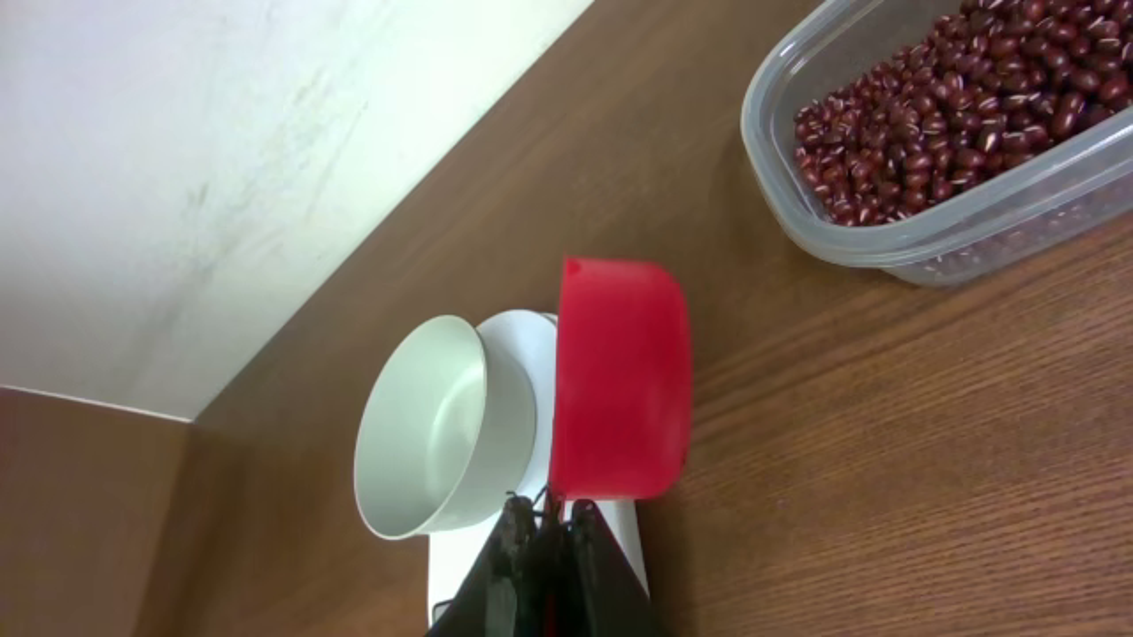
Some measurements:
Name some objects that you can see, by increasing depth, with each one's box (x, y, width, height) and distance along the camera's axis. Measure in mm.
clear plastic container: [742, 0, 391, 287], 151 mm
red bean: [1071, 69, 30, 25], 172 mm
red bean: [1050, 110, 28, 30], 172 mm
red bean: [1023, 124, 29, 26], 177 mm
red bean: [1000, 133, 30, 21], 180 mm
red bean: [1048, 23, 30, 21], 182 mm
red bean: [975, 127, 27, 27], 184 mm
red bean: [1021, 35, 29, 23], 186 mm
red bean: [954, 149, 32, 19], 187 mm
white kitchen scale: [427, 310, 221, 316], 340 mm
white cup: [354, 317, 181, 223], 359 mm

